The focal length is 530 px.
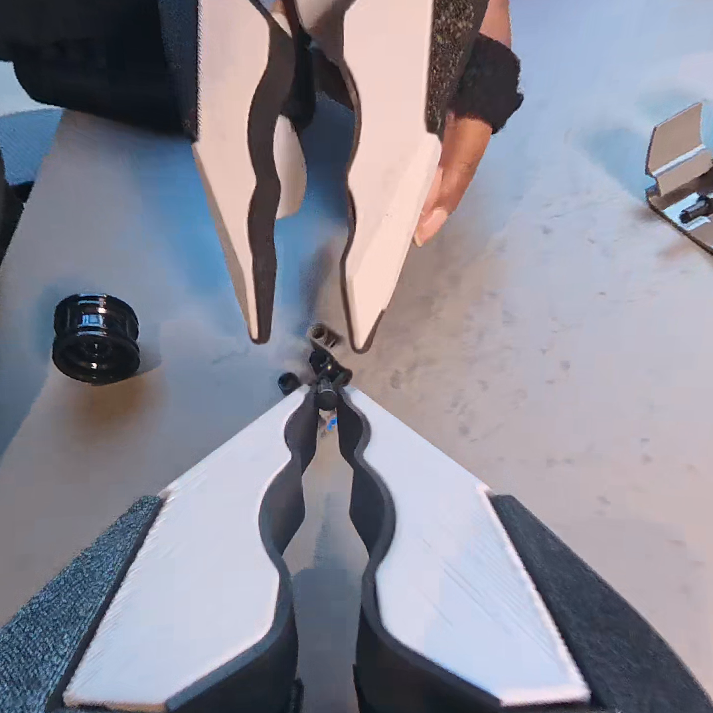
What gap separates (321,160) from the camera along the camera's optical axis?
0.872 ft

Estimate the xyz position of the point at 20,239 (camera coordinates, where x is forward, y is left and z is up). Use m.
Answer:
(0.274, 0.169, 0.055)

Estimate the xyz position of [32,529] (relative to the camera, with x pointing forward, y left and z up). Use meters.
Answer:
(0.183, 0.119, -0.064)

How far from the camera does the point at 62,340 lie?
19.2cm

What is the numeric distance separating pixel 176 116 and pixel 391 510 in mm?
269

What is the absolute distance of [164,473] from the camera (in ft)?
0.614

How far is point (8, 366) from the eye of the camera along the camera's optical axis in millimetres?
229

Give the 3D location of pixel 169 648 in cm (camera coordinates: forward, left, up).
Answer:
(6.3, 2.4, -3.8)

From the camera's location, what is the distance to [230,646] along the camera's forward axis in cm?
6.3

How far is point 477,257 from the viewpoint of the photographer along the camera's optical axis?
0.717 ft

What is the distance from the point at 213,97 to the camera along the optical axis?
0.177m

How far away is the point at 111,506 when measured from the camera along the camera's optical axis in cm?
18.3

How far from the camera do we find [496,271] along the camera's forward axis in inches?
8.39
